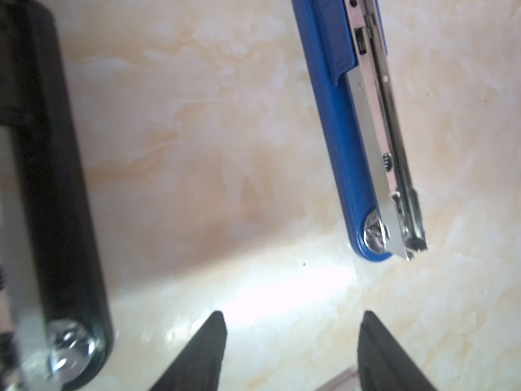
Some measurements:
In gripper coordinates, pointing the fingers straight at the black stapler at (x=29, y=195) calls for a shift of 9.4 cm left and 4.5 cm up.
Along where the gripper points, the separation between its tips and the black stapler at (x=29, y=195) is 1.7 cm.
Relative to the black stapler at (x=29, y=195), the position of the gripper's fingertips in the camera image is lower.
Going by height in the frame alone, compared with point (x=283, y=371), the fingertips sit higher.
